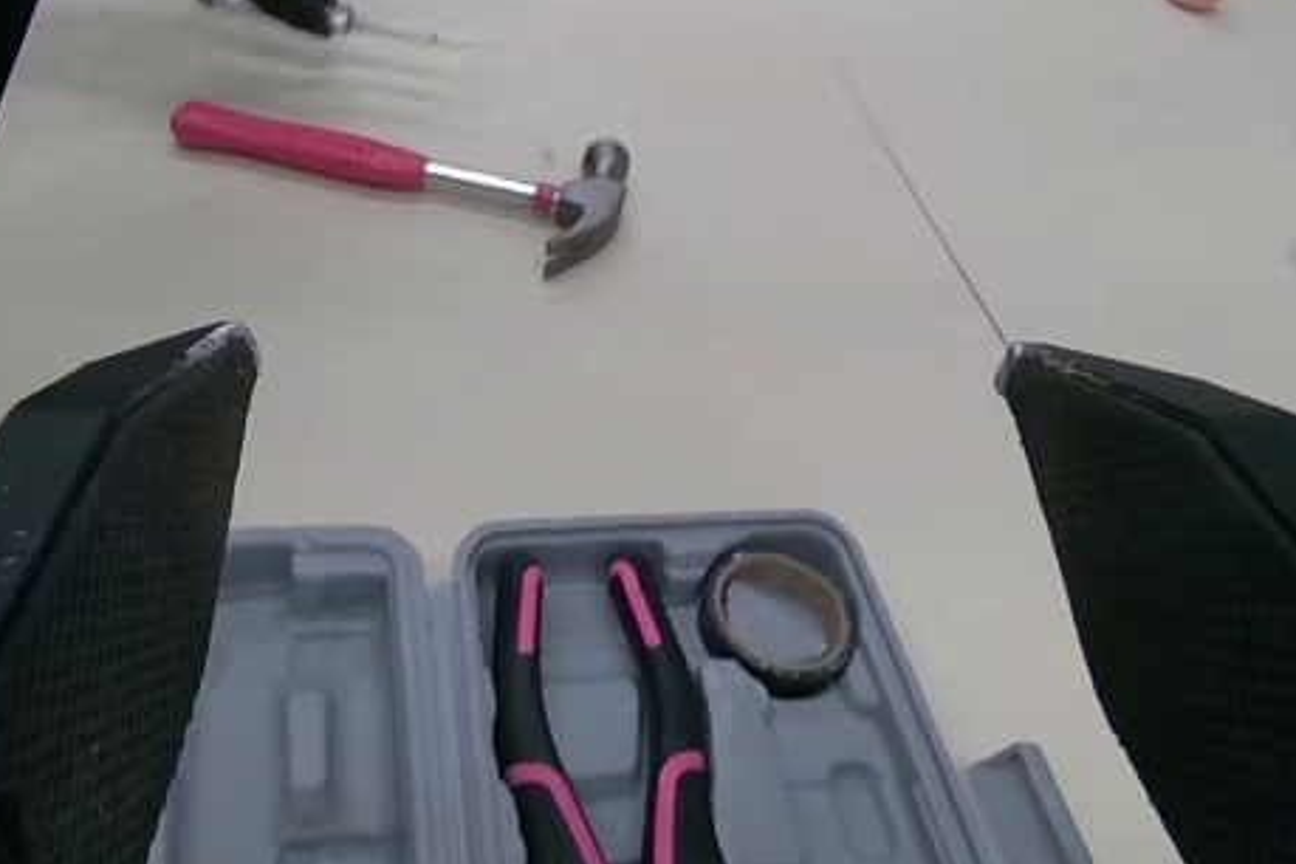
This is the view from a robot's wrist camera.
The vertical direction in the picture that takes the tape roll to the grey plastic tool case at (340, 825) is down.
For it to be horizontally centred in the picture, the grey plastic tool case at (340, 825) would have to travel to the right.
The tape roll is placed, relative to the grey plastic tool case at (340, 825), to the right in this shot.
